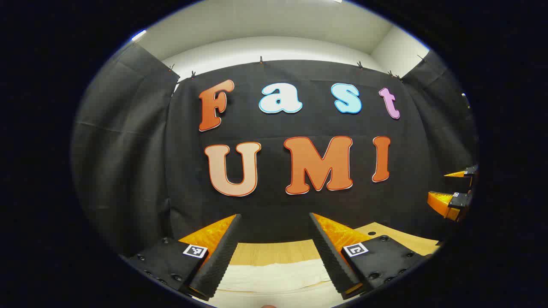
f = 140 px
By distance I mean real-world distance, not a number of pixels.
As the crow flies, pixel <183, 150> to pixel <220, 191> is 37cm.
Measured from the camera, pixel <220, 191> is 69cm away.
Straight-line distance, pixel <260, 103> to pixel <230, 68>: 45cm.
Pixel <182, 131> and pixel <174, 78> are 64cm apart.
Measured from the camera, pixel <253, 236> is 70cm away.
